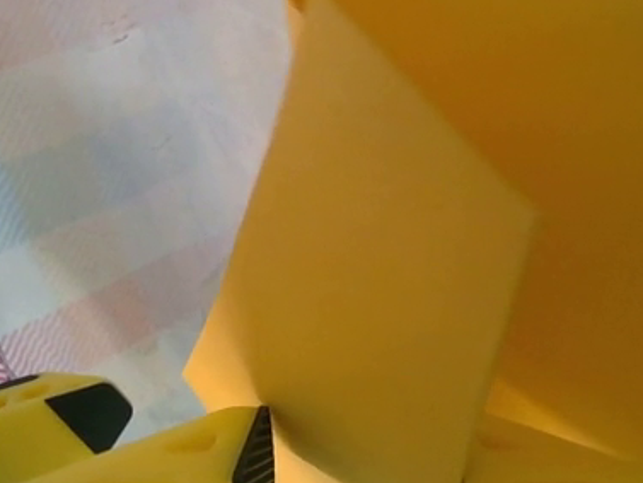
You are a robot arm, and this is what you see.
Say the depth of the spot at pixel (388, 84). 0.078 m
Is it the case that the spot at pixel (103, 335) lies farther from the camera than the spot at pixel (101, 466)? yes
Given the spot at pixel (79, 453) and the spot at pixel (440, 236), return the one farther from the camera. the spot at pixel (79, 453)
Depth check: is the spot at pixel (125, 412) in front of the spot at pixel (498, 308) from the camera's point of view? no
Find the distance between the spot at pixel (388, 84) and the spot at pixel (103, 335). 0.250 m
